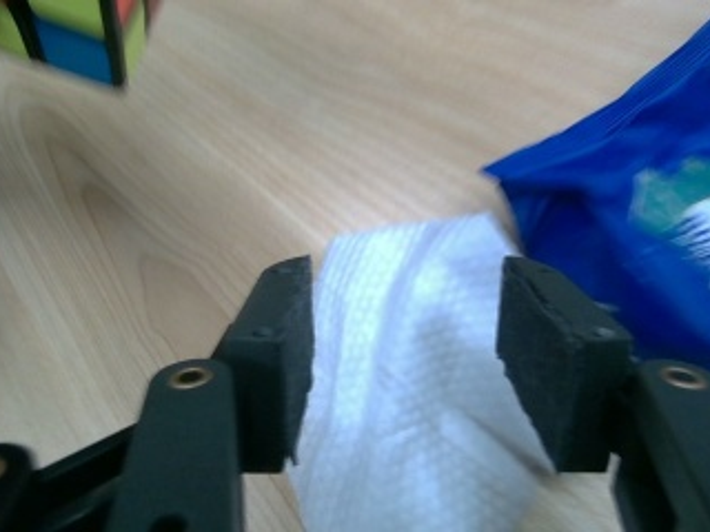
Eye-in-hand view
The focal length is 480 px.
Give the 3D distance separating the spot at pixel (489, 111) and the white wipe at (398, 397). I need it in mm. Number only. 119
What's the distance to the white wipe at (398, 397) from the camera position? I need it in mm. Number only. 142
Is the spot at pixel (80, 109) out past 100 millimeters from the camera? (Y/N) Y.
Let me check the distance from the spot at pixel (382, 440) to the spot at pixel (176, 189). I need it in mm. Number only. 137
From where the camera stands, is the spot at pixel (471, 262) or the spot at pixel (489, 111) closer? spot at pixel (471, 262)
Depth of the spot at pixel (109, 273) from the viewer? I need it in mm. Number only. 192
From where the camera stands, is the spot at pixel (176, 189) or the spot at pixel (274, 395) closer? spot at pixel (274, 395)
